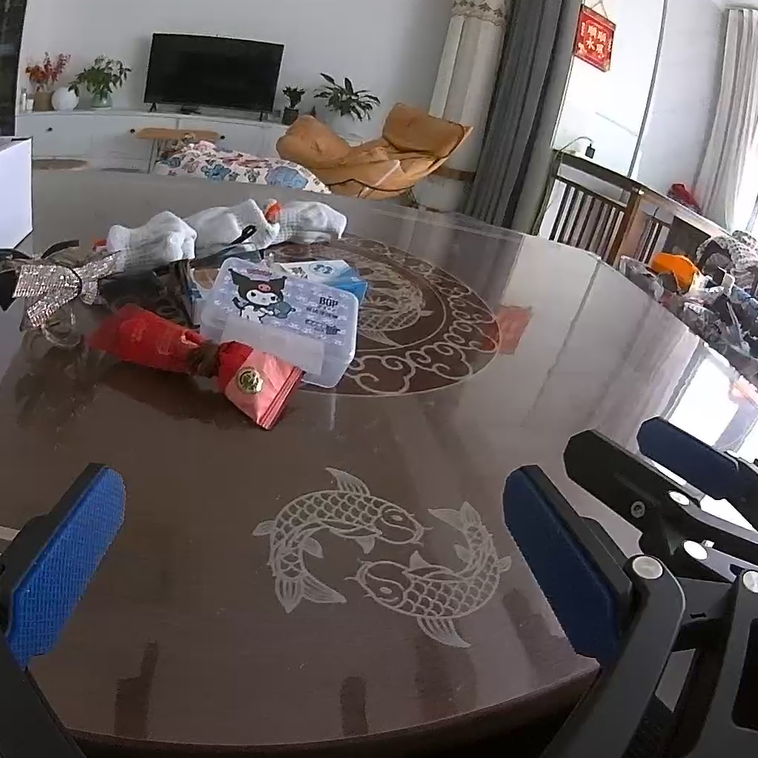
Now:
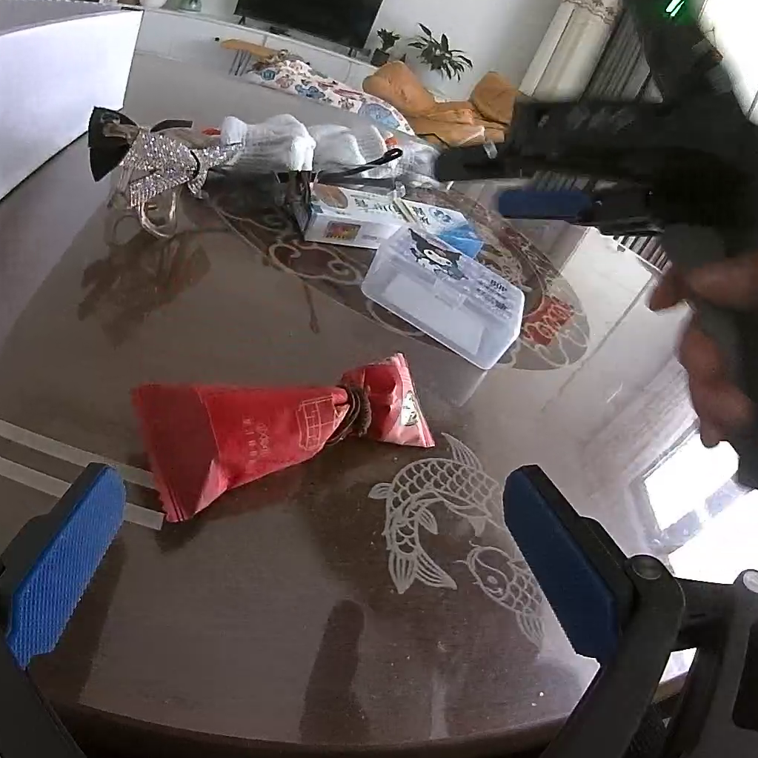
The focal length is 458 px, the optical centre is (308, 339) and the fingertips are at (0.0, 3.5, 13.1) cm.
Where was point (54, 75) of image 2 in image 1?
out of view
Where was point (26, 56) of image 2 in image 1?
out of view
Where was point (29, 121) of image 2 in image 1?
out of view
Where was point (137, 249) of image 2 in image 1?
[57, 360]
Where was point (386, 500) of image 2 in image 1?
[269, 535]
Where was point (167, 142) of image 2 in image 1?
[49, 268]
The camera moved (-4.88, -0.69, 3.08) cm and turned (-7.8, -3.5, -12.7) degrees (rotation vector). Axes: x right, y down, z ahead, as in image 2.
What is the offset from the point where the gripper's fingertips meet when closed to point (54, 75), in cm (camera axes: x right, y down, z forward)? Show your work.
Match in image 1: out of view, so can't triangulate
Estimated depth: about 21.2 cm
Right of the camera: about -15.4 cm
Down from the camera: about -16.1 cm
Offset = (right, down, depth) - fingertips = (-15.4, -16.1, 21.2) - (0.0, 3.5, 13.1) = (-15.4, -19.6, 8.1) cm
If I closed now, would that point be between the fingertips? no
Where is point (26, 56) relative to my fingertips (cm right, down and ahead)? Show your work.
Match in image 1: out of view, so can't triangulate
Estimated depth: about 17.4 cm
Right of the camera: about -15.0 cm
Down from the camera: about -15.1 cm
Offset = (right, down, depth) - fingertips = (-15.0, -15.1, 17.4) - (0.0, 3.5, 13.1) = (-15.0, -18.6, 4.3) cm
If I closed now, would that point be between the fingertips? no
